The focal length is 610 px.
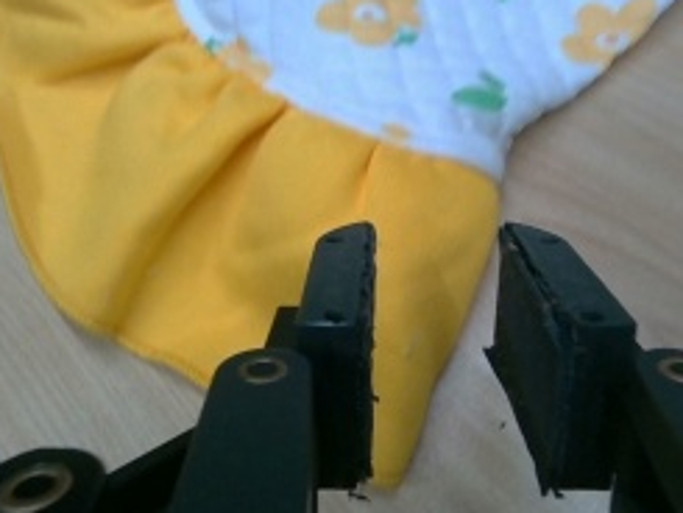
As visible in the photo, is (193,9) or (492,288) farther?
(193,9)

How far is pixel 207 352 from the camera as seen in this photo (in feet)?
0.476

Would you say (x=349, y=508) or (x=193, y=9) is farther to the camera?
(x=193, y=9)

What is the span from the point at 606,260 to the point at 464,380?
0.150ft

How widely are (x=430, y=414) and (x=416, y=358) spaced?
16 millimetres

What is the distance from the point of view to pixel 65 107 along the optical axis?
0.613 feet

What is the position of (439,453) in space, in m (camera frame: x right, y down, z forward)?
(0.021, 0.043, 0.132)

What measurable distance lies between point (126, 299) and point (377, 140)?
7.3cm

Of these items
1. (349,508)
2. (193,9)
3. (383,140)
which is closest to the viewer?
(349,508)

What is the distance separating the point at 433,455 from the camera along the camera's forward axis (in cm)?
13.2

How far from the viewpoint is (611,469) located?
2.90 inches

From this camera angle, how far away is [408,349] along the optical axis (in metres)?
0.126

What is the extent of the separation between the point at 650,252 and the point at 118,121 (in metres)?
0.143

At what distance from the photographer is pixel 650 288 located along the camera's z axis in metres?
0.138

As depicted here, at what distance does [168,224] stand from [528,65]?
0.341ft

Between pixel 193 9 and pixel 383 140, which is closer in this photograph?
pixel 383 140

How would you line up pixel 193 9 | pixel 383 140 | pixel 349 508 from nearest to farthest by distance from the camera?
pixel 349 508 < pixel 383 140 < pixel 193 9

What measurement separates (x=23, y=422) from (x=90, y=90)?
0.098 meters

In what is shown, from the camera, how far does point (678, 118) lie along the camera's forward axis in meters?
0.155

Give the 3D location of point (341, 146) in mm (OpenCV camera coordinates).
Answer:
(0, -28, 152)

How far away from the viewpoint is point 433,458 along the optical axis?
0.431 feet

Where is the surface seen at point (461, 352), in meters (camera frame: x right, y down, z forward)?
(0.027, 0.022, 0.135)

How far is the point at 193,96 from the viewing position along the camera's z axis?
0.170 meters
